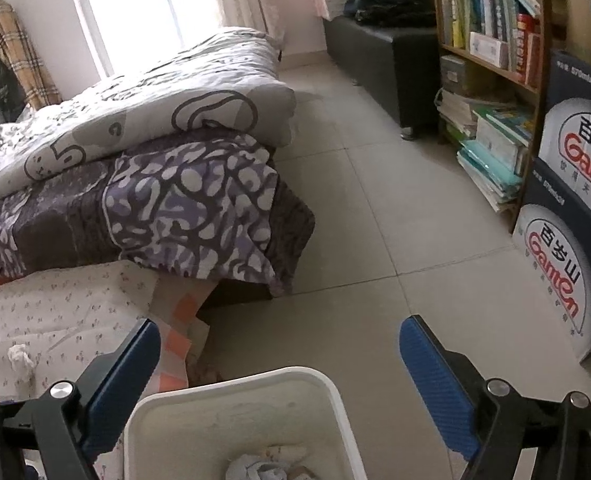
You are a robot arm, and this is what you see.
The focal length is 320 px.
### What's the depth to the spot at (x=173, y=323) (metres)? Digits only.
0.496

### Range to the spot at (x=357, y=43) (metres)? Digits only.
1.215

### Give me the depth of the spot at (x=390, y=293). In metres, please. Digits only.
0.655

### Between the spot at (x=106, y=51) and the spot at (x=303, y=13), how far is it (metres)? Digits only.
1.577

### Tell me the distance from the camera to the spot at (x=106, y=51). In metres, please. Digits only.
1.951

